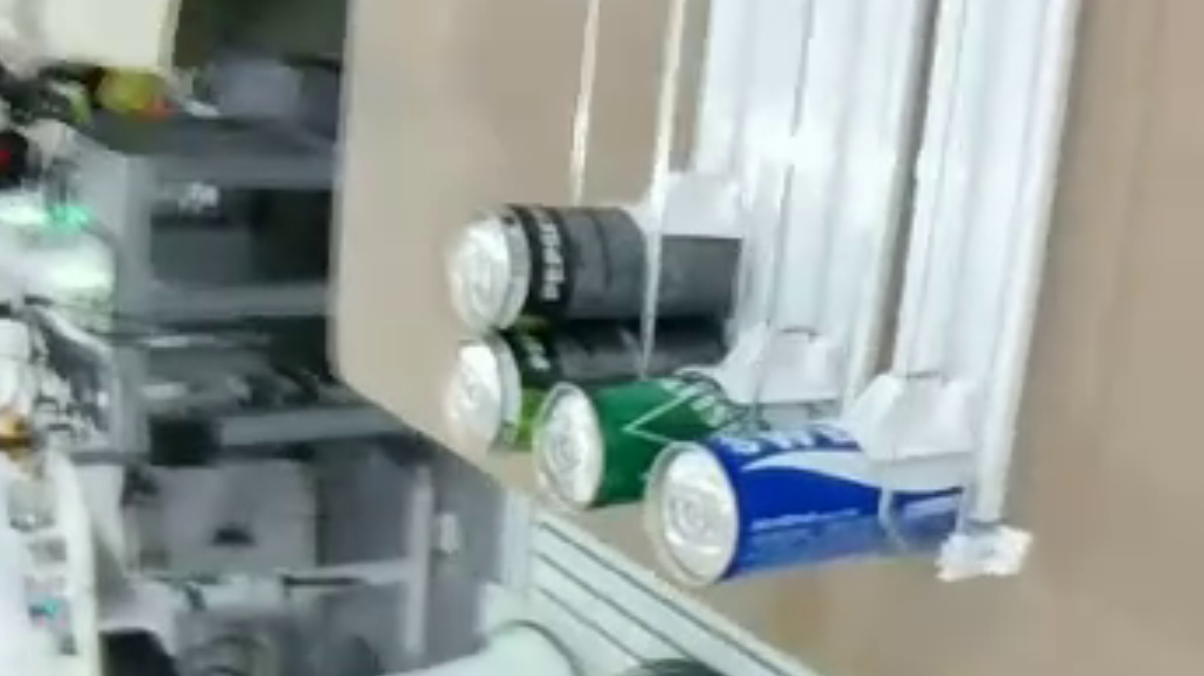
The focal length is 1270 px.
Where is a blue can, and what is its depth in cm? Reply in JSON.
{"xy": [750, 502], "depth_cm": 44.2}
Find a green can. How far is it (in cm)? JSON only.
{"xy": [603, 439], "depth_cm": 50.0}
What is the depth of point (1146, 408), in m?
0.457
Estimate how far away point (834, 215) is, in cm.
56.8
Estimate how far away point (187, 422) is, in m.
2.784
